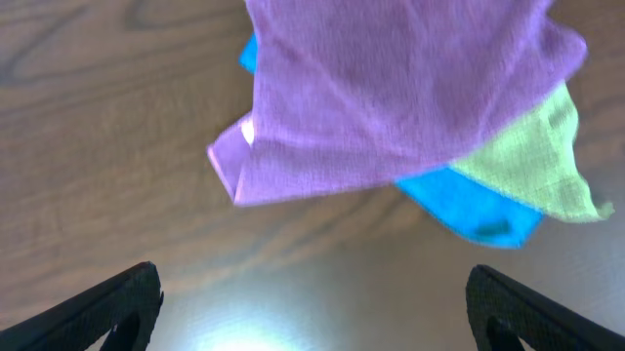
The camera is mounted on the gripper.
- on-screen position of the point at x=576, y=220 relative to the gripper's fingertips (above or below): above
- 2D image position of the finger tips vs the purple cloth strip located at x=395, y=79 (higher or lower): lower
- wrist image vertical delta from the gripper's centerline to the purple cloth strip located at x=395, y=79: up by 0.03 m
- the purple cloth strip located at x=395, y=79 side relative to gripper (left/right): right
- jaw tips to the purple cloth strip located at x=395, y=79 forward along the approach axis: 0.20 m
